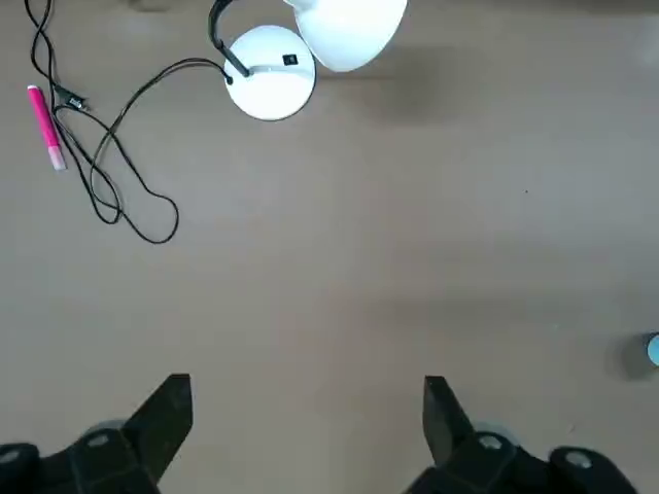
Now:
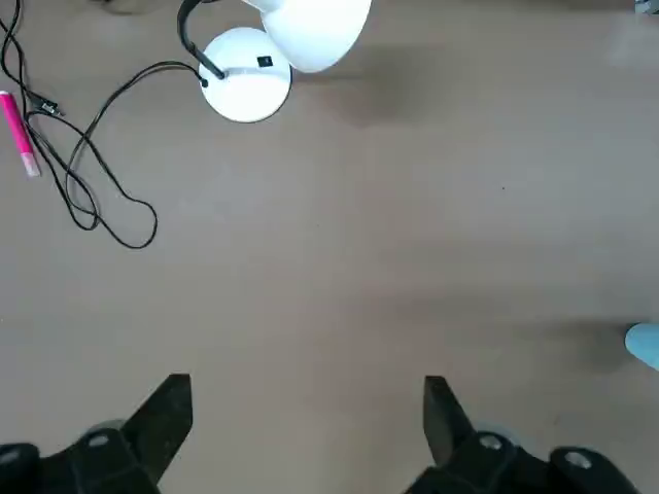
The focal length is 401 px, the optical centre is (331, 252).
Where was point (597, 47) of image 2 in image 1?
[628, 51]
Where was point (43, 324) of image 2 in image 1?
[64, 315]
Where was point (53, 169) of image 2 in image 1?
[78, 163]
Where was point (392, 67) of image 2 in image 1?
[417, 68]
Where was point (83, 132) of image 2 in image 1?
[109, 127]
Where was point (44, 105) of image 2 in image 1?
[72, 100]
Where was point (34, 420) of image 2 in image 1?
[53, 409]
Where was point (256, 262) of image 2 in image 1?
[275, 260]
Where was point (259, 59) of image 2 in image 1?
[285, 57]
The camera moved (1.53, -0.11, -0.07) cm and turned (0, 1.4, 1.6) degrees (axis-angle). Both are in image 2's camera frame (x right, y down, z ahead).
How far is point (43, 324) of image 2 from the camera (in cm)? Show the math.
In image 1: (64, 315)
Lens distortion: small
With the camera's turn undone = (64, 315) rotated by (0, -1.4, -1.6) degrees = (52, 324)
Shift in x = 52 − 43 = 9 px, too small to triangulate
Depth by eye ≈ 64.6 cm
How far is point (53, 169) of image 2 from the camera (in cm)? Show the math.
In image 1: (78, 163)
Lens distortion: small
With the camera's turn undone = (78, 163) rotated by (0, -1.4, -1.6) degrees = (62, 169)
Shift in x = 62 − 53 = 9 px, too small to triangulate
Depth by eye ≈ 62.3 cm
